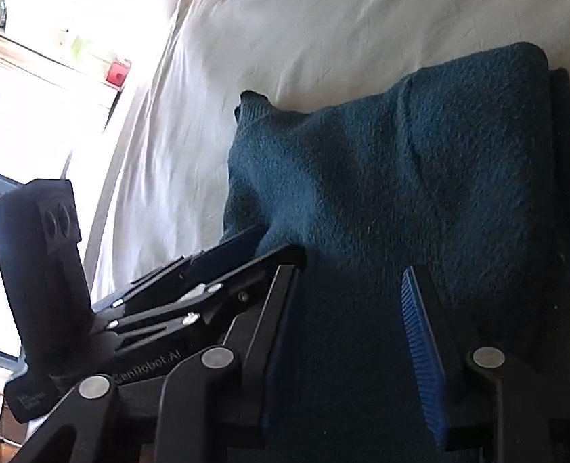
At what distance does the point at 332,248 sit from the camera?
0.612 feet

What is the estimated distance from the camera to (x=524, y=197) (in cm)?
11.6

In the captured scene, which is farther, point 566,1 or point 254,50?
point 254,50

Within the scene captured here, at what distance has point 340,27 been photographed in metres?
0.266

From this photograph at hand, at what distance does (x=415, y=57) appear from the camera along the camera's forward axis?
0.193m

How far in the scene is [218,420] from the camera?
72 mm

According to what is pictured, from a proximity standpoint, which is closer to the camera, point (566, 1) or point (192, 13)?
point (566, 1)

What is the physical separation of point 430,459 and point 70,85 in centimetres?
270.2

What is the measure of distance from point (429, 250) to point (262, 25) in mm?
350

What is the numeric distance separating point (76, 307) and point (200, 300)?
8.2cm

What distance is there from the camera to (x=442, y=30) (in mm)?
182

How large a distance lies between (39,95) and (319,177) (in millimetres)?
2644

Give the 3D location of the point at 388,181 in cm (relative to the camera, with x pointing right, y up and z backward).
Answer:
(4.3, 2.1, -17.0)

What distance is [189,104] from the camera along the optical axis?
0.522 meters

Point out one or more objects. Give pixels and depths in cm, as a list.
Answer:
- sweater (431,156): 15.1 cm

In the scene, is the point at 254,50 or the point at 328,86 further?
the point at 254,50

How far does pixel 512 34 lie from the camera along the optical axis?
14.5 cm

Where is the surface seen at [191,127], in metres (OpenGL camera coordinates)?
(-0.111, 0.117, -0.475)
